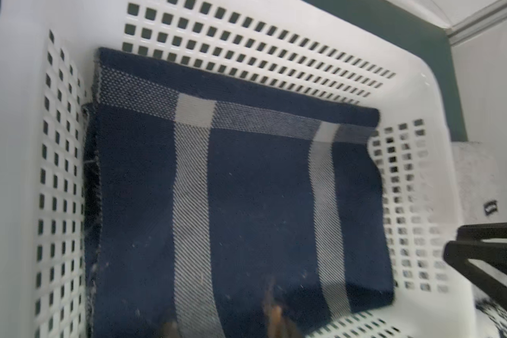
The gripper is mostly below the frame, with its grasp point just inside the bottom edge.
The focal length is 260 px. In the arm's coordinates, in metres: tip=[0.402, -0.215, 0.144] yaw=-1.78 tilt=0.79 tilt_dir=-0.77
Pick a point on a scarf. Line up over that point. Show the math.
Scarf: pixel (243, 203)
Going straight down, the gripper lands at: (164, 292)
Error right in the picture ≈ 0.063 m
Error up in the picture ≈ 0.060 m
Picture right, in the arm's axes = (cos(yaw), sin(yaw)) = (cos(-1.78), sin(-1.78)) = (-0.208, -0.978)
Picture up, in the arm's axes = (-sin(yaw), cos(yaw)) = (0.978, -0.208)
Move = error right × picture right + error up × picture up = 0.063 × (-0.208, -0.978) + 0.060 × (0.978, -0.208) = (0.046, -0.074) m
Target = tip + move = (0.402, -0.215) + (0.046, -0.074) = (0.448, -0.289) m
Length of the move = √(0.046² + (-0.074)²) = 0.087 m
Lined up already (within 0.02 m)? 0.087 ≥ 0.02, so no
